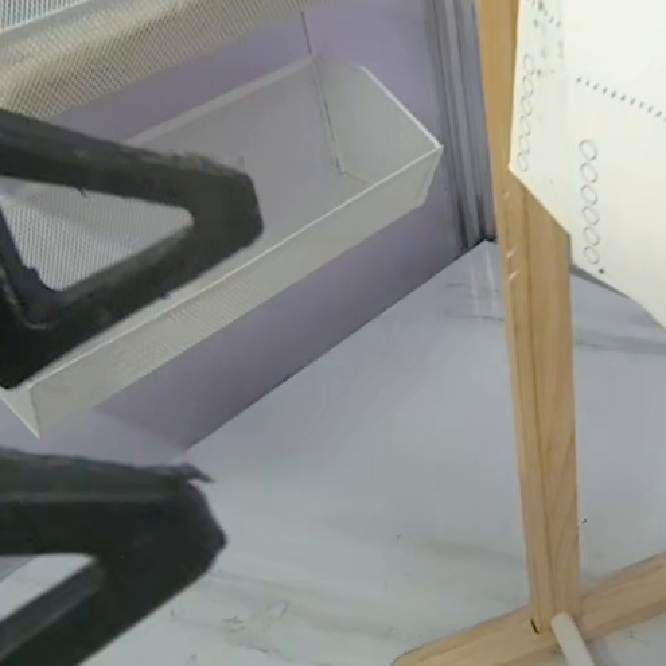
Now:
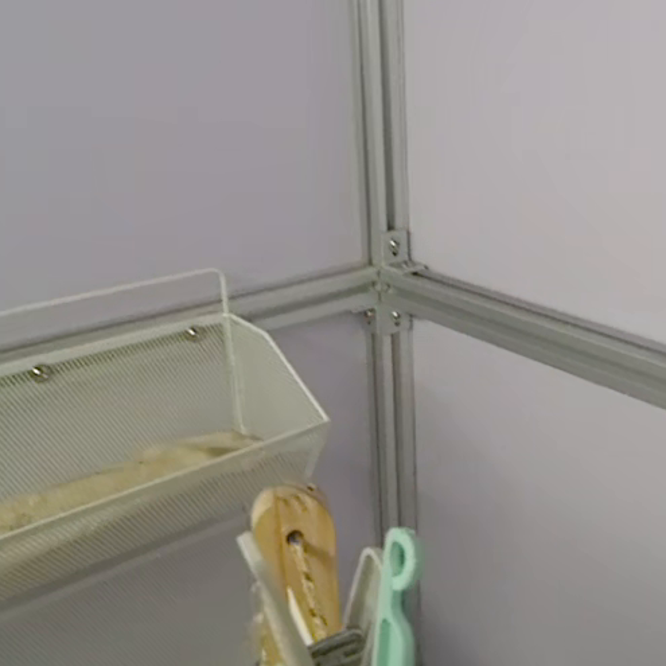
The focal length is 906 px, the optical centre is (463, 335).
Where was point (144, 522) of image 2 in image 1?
[231, 4]
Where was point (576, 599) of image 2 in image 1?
out of view
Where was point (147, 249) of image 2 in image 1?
out of view
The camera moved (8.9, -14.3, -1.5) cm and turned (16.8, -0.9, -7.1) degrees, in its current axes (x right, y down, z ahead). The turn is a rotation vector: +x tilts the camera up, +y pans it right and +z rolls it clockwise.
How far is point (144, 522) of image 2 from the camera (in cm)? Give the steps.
Match in image 1: (231, 4)
Lens distortion: small, but non-square pixels can throw off triangulation
Depth ≈ 57.0 cm
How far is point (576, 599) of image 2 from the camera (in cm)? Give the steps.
Match in image 1: out of view, so can't triangulate
Depth ≈ 73.5 cm
